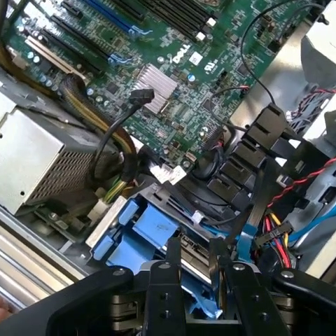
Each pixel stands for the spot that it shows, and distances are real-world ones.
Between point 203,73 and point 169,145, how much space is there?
97 mm

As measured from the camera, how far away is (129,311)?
0.098m

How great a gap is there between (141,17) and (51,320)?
13.25 inches

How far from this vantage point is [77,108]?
256 millimetres

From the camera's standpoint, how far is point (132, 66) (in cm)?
33.8

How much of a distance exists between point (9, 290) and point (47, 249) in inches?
9.92

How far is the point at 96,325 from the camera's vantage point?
0.092 m

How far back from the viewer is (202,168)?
0.333 meters

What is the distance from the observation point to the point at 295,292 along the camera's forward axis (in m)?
0.095

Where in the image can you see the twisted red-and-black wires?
(320,170)

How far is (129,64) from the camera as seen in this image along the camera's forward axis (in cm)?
33.8

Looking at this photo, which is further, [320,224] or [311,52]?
[311,52]

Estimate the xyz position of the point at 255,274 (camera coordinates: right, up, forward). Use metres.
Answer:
(0.034, -0.041, 0.105)

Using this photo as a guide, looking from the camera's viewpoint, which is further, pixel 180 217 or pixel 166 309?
pixel 180 217

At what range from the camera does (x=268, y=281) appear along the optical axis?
4.11 inches

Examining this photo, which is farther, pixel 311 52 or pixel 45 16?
pixel 45 16

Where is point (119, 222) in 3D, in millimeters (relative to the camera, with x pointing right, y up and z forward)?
(-37, -42, 212)

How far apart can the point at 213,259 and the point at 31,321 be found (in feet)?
0.265
